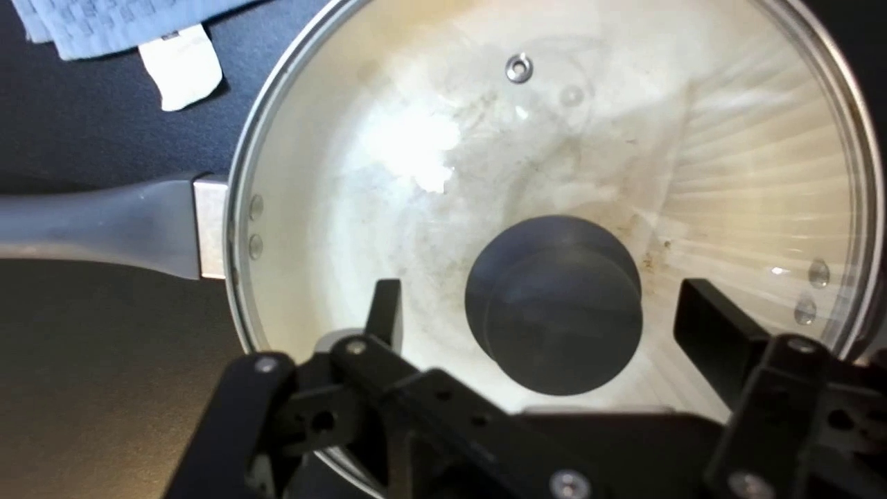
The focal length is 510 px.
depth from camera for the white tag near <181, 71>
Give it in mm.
Approximately 261 mm.
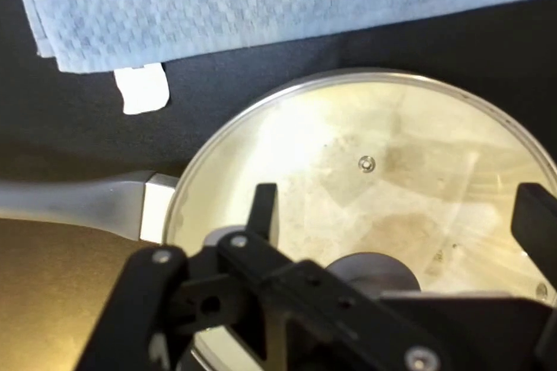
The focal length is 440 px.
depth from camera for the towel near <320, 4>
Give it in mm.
Approximately 298 mm.
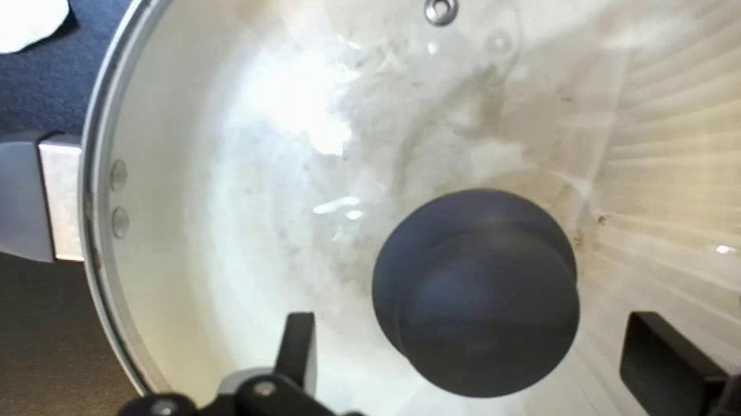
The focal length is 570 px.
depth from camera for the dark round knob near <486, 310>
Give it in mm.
Approximately 161 mm.
